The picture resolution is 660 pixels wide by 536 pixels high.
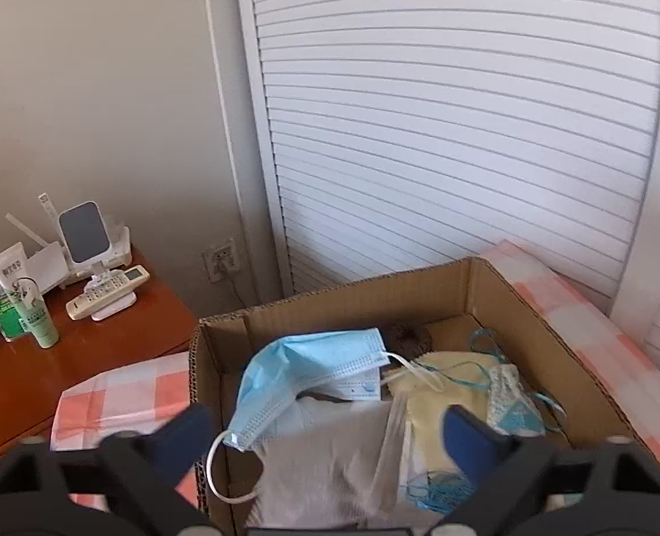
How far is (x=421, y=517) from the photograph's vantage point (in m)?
0.212

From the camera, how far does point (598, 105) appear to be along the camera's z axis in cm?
35.3

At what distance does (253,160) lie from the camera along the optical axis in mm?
924

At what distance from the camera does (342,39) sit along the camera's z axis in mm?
594

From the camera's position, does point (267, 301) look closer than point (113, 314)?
No

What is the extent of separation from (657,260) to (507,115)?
231 mm

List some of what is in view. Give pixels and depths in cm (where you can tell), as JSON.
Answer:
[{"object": "grey mesh pouch", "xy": [326, 469]}, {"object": "blue patterned pouch", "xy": [511, 405], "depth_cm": 26.4}, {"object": "blue face mask", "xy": [307, 376], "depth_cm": 31.4}, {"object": "cream cloth", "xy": [447, 382], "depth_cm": 30.3}, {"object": "wooden nightstand", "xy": [19, 376], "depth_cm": 46.5}, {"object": "open cardboard box", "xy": [513, 327], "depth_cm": 32.8}]

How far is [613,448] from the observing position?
7.7 cm

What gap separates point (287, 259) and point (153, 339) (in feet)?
1.788

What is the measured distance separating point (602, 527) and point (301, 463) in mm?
227

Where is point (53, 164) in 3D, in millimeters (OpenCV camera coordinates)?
(-504, -201, 662)

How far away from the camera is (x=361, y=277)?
82.9 centimetres

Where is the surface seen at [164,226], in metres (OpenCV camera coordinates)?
(-0.350, -0.092, 0.872)

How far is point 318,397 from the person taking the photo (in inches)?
12.55

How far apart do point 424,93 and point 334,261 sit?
0.431 meters

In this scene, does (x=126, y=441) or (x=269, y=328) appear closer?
(x=126, y=441)

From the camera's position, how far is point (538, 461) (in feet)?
0.251

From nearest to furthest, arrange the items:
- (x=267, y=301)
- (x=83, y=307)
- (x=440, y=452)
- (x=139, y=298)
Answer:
1. (x=440, y=452)
2. (x=83, y=307)
3. (x=139, y=298)
4. (x=267, y=301)
